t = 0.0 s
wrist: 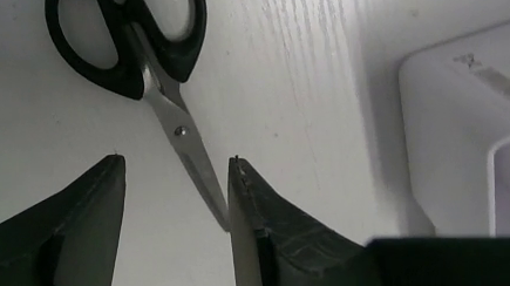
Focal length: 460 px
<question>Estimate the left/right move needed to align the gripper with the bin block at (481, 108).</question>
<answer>right by 0.108 meters</answer>
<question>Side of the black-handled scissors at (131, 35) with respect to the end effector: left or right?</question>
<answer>left</answer>
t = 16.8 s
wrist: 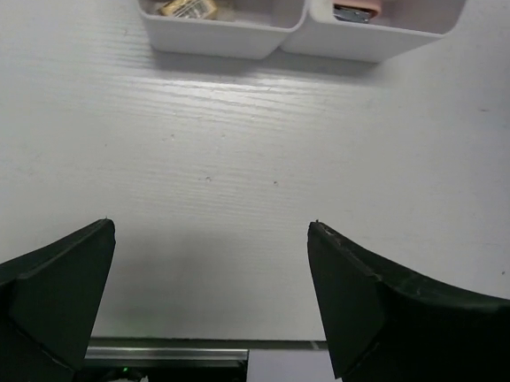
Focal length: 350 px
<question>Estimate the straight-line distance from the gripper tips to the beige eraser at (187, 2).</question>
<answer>0.162 meters</answer>
